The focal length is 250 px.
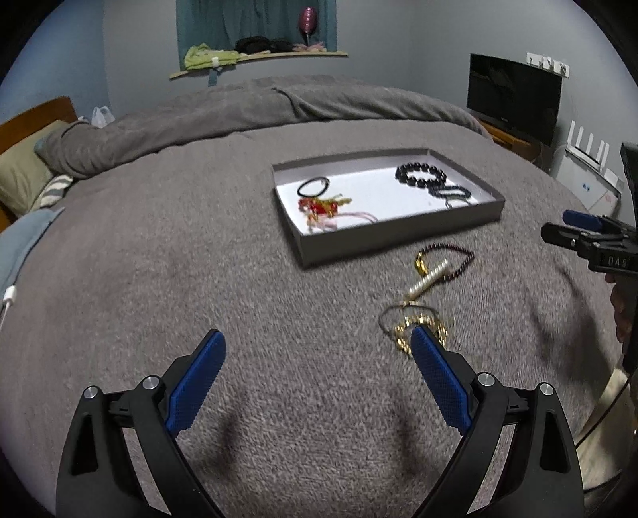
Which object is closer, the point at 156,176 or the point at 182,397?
the point at 182,397

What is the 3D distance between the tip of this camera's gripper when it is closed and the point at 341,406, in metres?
0.055

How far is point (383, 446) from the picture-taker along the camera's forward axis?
0.374 ft

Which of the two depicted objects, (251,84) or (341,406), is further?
(251,84)

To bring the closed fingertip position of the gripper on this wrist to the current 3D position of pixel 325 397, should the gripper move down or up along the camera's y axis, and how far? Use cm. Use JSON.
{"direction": "down", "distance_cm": 4.9}

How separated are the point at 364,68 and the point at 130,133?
86.22 inches

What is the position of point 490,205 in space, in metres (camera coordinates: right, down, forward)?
(0.222, -0.074, 0.255)

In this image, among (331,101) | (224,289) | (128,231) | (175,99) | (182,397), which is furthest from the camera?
(175,99)

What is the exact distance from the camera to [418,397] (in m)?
0.132

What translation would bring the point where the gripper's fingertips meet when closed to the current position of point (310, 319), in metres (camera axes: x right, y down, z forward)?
(-0.006, 0.009, 0.056)

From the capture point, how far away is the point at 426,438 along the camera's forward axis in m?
0.113

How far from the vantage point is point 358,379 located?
0.475 feet

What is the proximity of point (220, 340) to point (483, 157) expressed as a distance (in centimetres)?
65.7

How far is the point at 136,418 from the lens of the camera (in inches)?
1.80

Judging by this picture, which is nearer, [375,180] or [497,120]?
[375,180]

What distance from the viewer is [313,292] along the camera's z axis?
0.207 metres

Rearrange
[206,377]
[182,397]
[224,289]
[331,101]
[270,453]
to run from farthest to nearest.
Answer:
[331,101]
[224,289]
[270,453]
[206,377]
[182,397]

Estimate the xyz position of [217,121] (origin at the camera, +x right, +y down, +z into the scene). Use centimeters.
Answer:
(-31.8, -44.4, 63.0)

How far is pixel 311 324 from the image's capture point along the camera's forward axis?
18.2 cm

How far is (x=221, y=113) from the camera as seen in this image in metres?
0.629

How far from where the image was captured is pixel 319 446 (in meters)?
0.116

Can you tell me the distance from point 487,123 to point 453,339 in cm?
165.6

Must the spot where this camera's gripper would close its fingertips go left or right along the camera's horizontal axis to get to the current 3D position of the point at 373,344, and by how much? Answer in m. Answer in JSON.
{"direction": "right", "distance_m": 0.039}

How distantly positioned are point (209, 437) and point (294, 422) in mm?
57

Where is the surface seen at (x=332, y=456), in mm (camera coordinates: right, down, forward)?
(8, 113, 112)

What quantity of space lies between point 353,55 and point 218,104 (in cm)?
190.7

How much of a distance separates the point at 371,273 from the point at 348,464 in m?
0.159
